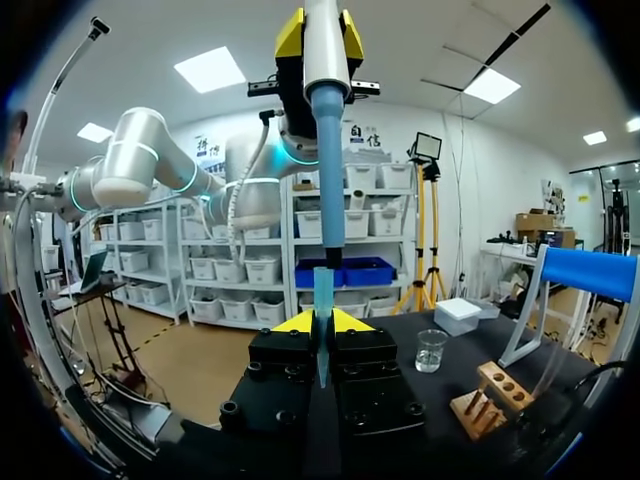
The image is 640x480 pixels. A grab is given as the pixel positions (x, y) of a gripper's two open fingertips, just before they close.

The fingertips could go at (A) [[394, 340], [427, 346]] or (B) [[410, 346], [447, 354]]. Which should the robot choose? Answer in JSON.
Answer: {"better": "B", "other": "finger_hits_object"}

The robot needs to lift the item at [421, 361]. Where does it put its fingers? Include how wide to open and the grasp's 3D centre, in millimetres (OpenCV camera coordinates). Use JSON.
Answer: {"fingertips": [[411, 346], [449, 349]], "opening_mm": 88, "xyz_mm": [228, 247, 362]}

